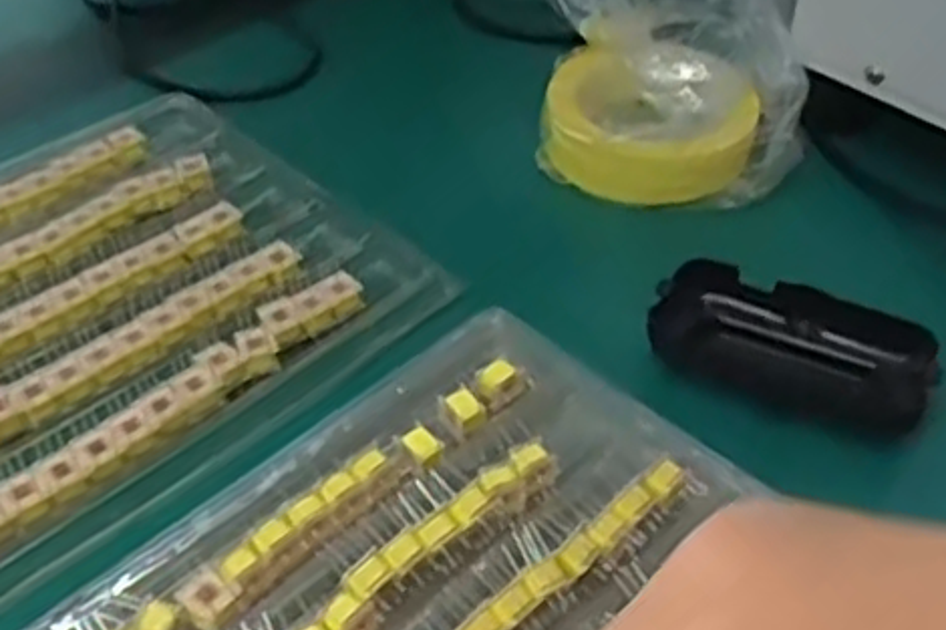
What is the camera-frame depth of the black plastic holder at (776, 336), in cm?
46.3
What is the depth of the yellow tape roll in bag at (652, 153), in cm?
56.5
